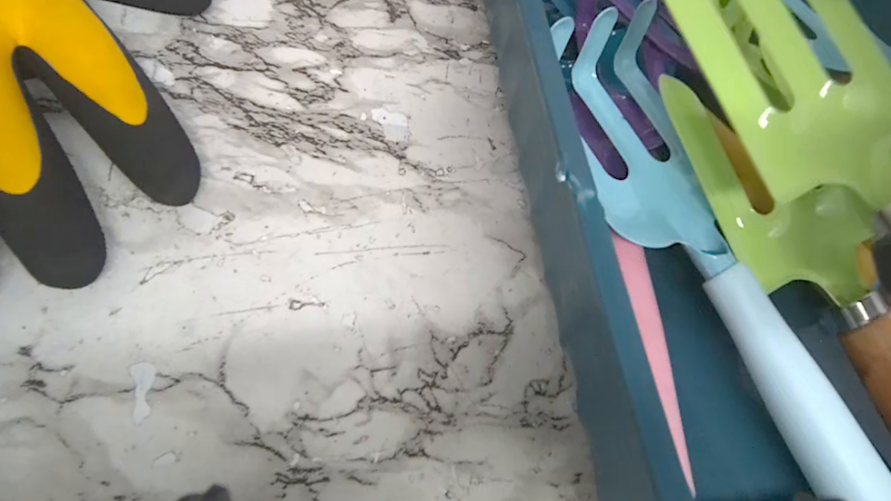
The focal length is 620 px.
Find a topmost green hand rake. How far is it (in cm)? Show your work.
Pixel: (822, 127)
Endpoints: (725, 112), (868, 30)
Size in the image = √((868 − 725)² + (112 − 30)²) = 165 px
Real size ≈ 6.1 cm
Distance = focal length × real size / size in the image = 620 × 6.1 / 165 = 22.9 cm
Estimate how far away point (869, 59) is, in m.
0.22
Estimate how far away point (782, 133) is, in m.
0.22
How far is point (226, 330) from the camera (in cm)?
19.5
